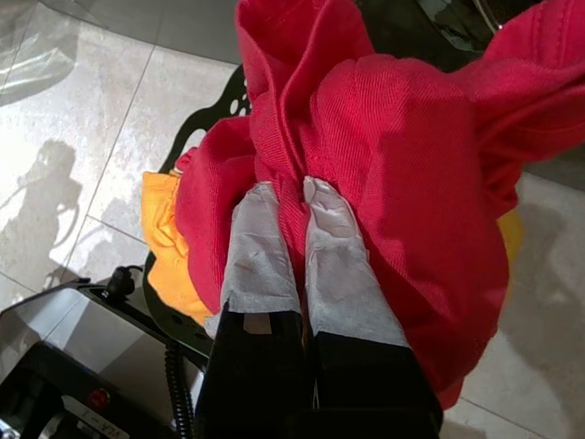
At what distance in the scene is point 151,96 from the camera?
2.901 ft

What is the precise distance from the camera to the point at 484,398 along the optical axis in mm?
747

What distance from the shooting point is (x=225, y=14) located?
631 mm

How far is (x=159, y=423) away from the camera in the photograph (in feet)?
1.912

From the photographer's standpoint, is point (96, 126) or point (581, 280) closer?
point (581, 280)

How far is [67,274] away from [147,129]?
1.137 ft

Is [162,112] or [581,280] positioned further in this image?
[162,112]

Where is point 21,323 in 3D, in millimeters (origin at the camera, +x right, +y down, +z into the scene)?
(-408, 156, 641)

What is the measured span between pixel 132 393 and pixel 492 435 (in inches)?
22.17

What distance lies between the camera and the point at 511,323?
755 mm

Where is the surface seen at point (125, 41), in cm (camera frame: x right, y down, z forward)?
(-35.1, -37.6, 90.2)

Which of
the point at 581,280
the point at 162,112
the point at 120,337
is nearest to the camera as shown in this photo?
the point at 120,337

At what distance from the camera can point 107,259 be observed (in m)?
0.881

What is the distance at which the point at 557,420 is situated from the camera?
0.728 metres

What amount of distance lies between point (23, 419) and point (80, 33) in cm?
76.4

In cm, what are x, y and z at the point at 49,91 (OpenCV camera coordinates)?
(-53.2, -28.2, 93.0)

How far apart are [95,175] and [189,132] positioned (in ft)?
1.639

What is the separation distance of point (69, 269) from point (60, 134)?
291mm

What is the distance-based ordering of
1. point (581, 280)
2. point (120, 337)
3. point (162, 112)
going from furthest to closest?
point (162, 112)
point (581, 280)
point (120, 337)

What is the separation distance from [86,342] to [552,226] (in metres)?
0.740

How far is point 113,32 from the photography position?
89.1 cm

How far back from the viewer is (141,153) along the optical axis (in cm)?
88.2
